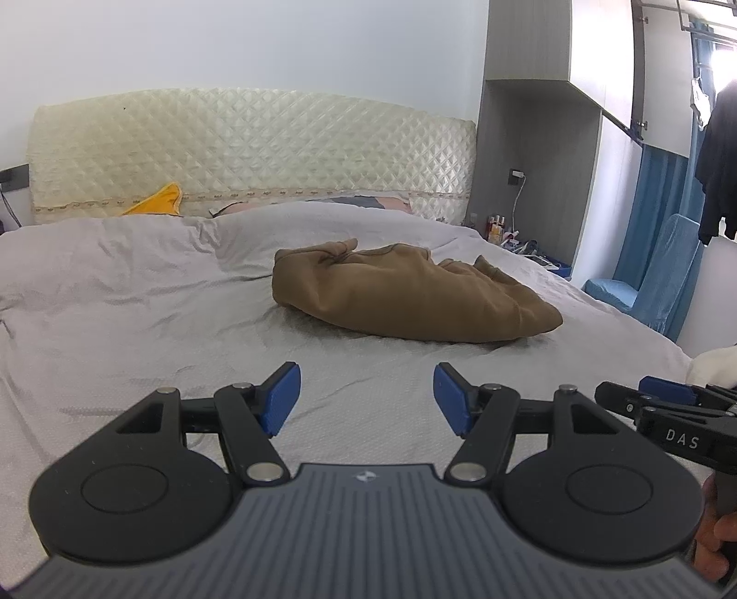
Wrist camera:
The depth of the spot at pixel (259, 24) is 911 mm.
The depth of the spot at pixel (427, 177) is 1405 mm.
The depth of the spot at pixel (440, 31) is 1202 mm.
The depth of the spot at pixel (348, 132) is 1191 mm.
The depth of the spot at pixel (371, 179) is 1296 mm.
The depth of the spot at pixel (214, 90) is 918 mm.
